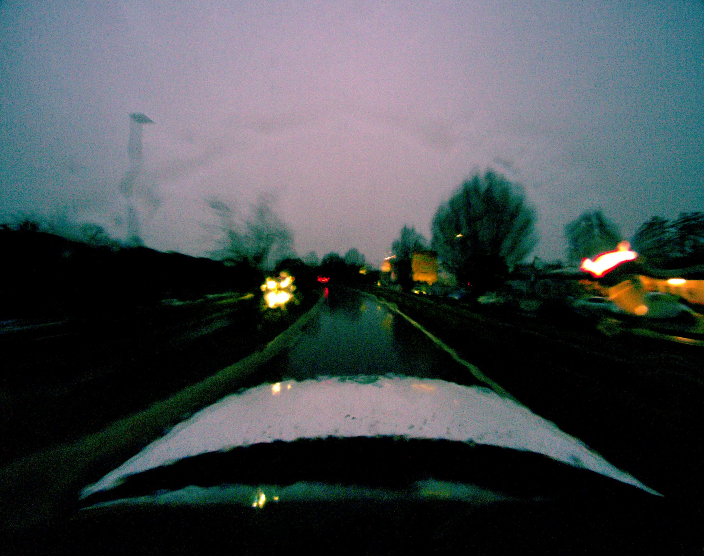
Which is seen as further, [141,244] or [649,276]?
[649,276]

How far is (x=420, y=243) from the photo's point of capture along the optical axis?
25.1 meters

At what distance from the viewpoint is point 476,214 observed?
13.5 metres

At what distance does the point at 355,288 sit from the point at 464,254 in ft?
68.2

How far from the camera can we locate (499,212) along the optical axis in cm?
1113

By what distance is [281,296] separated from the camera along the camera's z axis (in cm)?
776

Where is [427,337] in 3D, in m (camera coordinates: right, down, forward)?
(1.85, 1.58, 6.87)

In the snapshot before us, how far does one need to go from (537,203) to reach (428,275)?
6130 mm

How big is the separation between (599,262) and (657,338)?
102 ft

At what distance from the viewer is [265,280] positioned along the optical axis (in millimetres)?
7388

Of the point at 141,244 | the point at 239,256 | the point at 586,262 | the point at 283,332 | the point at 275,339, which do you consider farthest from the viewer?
the point at 586,262

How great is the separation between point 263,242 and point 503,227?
1010 cm

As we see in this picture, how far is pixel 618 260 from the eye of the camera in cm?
3380

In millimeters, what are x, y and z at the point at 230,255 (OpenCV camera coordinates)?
(-3444, -552, 7165)

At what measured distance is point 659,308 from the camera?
20.5 m

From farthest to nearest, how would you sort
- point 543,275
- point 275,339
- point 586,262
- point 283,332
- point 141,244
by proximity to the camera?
point 543,275, point 586,262, point 141,244, point 283,332, point 275,339

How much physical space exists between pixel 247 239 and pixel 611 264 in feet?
149

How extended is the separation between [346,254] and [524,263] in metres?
38.4

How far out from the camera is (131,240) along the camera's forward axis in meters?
11.0

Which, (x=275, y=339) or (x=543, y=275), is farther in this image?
(x=543, y=275)

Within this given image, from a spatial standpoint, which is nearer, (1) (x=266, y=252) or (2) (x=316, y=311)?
(1) (x=266, y=252)

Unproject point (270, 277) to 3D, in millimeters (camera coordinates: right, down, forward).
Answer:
(-2549, 26, 7742)

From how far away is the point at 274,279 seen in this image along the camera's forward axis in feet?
25.3
